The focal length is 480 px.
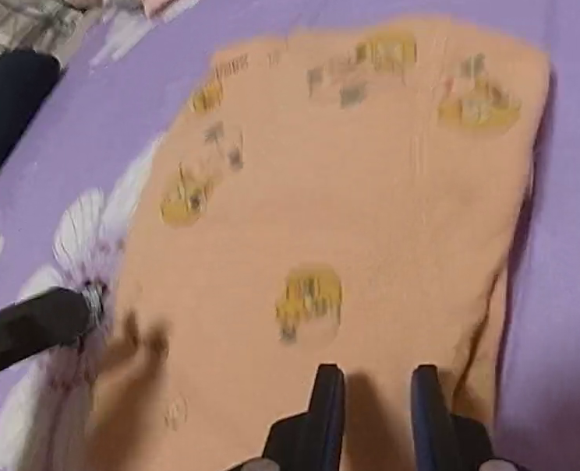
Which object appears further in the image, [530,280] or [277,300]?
[277,300]

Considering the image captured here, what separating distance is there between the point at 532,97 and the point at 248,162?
12.2 cm

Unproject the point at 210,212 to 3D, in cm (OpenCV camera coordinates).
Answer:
(-3.5, -1.0, 21.0)

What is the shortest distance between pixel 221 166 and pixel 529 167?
13.3 centimetres

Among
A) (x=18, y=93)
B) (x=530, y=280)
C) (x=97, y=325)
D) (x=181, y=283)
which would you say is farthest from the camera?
(x=18, y=93)

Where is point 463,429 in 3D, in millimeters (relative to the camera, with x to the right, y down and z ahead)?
(35, 40, 89)

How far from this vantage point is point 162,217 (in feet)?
0.743

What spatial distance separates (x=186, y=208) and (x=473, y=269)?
133 millimetres

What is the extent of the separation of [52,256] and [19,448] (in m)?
0.147

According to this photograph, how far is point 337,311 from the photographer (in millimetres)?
156

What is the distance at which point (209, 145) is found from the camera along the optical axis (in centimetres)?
23.2

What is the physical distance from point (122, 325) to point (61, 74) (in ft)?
1.982

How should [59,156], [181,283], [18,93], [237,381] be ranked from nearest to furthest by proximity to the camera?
[237,381]
[181,283]
[59,156]
[18,93]

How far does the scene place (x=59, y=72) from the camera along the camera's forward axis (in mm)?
656

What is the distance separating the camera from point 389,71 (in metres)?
0.194

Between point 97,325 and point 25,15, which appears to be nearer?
point 97,325

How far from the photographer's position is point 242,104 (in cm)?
23.5

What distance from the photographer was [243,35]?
349mm

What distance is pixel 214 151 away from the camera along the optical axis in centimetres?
22.7

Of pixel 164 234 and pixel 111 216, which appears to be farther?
pixel 111 216

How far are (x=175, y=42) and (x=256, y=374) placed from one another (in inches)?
14.72

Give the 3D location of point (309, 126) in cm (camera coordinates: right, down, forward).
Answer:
(0.7, -4.6, 20.1)

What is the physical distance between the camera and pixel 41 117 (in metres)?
0.596
